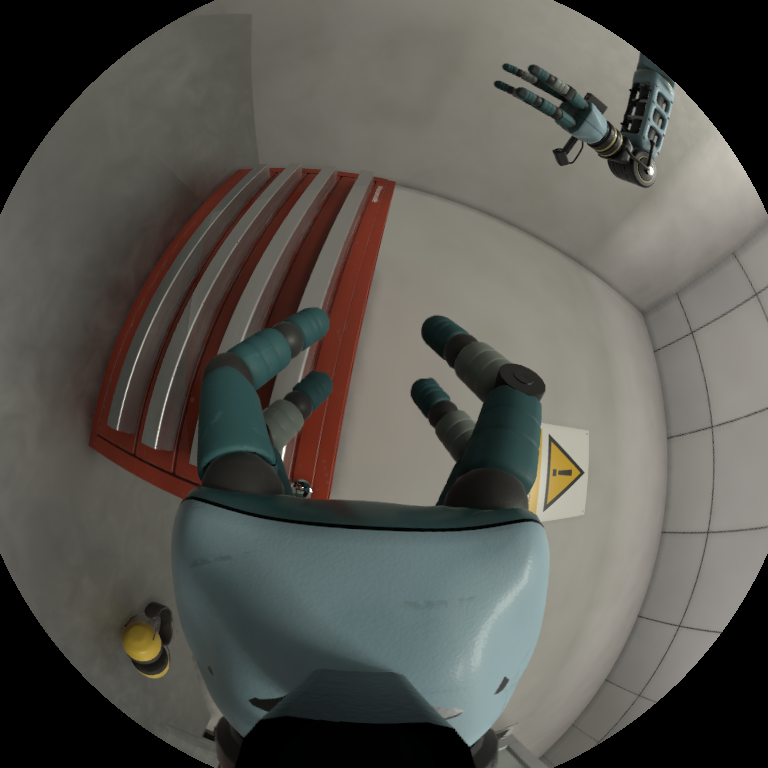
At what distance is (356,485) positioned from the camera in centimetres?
52.9

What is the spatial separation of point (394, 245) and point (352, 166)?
1.685 ft

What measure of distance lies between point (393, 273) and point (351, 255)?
0.436 metres

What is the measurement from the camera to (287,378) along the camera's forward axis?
217 millimetres

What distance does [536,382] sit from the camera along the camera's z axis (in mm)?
73

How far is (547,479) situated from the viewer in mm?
610

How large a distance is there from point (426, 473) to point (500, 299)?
2.018ft

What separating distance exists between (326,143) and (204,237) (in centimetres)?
89.9

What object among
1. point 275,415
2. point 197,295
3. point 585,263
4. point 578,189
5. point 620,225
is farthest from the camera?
point 585,263

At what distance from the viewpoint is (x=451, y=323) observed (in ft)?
0.346

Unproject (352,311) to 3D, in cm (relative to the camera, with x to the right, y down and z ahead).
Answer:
(-3.7, -8.5, 28.6)

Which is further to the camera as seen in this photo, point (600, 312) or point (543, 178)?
point (600, 312)

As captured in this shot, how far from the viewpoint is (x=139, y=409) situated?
0.662ft

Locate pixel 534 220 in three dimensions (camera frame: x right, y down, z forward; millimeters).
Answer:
(719, -782, 881)

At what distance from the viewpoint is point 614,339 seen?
89.4cm

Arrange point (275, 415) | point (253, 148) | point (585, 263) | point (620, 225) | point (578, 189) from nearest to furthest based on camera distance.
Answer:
point (275, 415) → point (253, 148) → point (578, 189) → point (620, 225) → point (585, 263)

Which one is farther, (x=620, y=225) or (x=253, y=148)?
(x=620, y=225)

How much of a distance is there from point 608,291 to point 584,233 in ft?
1.475

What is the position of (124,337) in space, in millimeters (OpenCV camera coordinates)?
(-369, -66, 219)

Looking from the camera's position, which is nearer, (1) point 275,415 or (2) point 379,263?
(1) point 275,415

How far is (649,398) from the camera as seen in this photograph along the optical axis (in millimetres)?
865

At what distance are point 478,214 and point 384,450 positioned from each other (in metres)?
1.080

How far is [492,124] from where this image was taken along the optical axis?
510 mm
